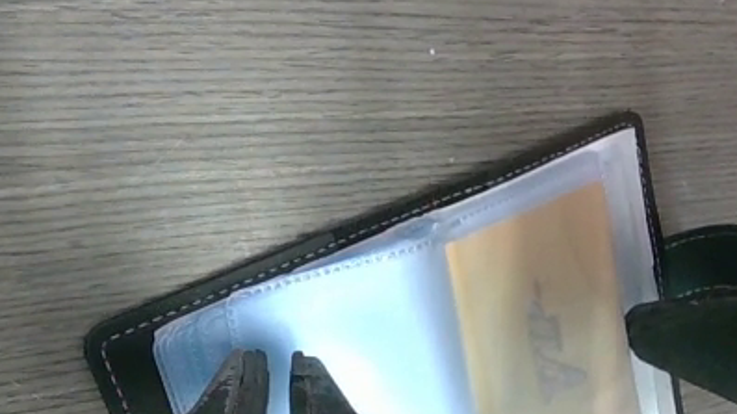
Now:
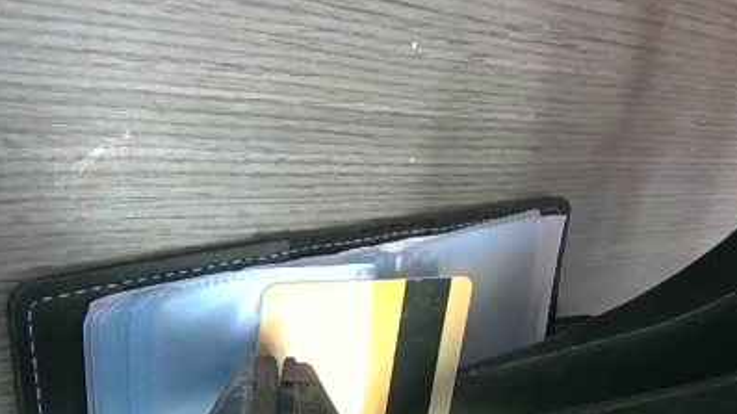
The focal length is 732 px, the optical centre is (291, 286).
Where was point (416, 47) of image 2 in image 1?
[435, 53]
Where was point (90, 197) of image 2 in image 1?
[135, 220]
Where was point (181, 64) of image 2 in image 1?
[202, 96]
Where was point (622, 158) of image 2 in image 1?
[703, 136]
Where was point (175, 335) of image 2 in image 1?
[229, 340]
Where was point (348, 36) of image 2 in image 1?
[361, 52]
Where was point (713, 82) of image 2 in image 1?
out of view
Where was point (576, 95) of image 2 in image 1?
[628, 78]
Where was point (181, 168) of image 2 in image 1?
[215, 187]
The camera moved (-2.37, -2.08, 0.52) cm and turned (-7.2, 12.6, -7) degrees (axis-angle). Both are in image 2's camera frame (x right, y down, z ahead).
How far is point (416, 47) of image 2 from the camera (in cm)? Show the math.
Same point in image 1: (435, 53)
Lens distortion: small
Corrected for the turn = (435, 53) rotated by (7.2, -12.6, 7) degrees = (309, -36)
Disparity in x = 309 - 416 = -107 px
Pixels from centre = 309 - 291 = 18 px
Depth = (focal length · move right - pixels from centre · move ahead) / disparity = (732 · (-2.37) - 18 · 0.52) / (-107) = (-1734.84 - 9.36) / (-107) = -1744.2 / (-107) = 16.3 cm
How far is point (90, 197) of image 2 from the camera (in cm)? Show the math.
Same point in image 1: (135, 220)
Lens distortion: small
Corrected for the turn = (135, 220) rotated by (7.2, -12.6, 7) degrees = (-34, 86)
Disparity in x = -34 - 90 = -124 px
Pixels from centre = -34 - 291 = -325 px
Depth = (focal length · move right - pixels from centre · move ahead) / disparity = (732 · (-2.37) - (-325) · 0.52) / (-124) = (-1734.84 - (-169)) / (-124) = -1565.84 / (-124) = 12.6 cm
